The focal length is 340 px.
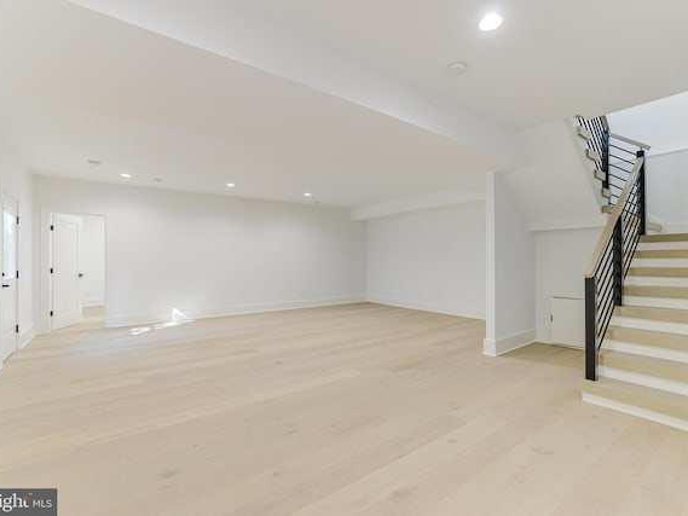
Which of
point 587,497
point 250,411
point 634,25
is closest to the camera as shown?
point 587,497

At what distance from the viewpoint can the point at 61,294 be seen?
6160 millimetres

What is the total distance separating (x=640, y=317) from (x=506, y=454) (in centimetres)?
216

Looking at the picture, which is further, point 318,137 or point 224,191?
point 224,191

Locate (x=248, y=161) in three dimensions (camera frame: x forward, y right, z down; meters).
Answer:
(4.64, -1.28, -1.32)

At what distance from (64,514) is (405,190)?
19.8 feet

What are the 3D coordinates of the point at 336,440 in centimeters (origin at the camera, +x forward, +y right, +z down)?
(226, -4, 122)

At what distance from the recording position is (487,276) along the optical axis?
4.33 metres

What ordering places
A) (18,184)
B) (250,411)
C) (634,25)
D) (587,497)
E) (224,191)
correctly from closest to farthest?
(587,497) < (634,25) < (250,411) < (18,184) < (224,191)

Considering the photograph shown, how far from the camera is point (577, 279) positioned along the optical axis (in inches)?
180

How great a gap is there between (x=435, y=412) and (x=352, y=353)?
5.98 ft

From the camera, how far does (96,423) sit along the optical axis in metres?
2.57

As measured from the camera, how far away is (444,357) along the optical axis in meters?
4.12

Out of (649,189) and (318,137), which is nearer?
(318,137)

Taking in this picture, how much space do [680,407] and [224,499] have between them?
9.97ft

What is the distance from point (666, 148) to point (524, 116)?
10.5ft

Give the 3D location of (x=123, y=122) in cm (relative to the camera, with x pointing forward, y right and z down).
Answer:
(335, -210, -130)

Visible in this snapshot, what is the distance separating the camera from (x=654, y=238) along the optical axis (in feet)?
13.0

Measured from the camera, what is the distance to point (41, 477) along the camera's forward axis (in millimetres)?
1941

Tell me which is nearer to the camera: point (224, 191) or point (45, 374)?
point (45, 374)

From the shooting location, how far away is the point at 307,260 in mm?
8385

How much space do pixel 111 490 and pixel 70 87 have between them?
242cm

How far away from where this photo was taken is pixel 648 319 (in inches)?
118
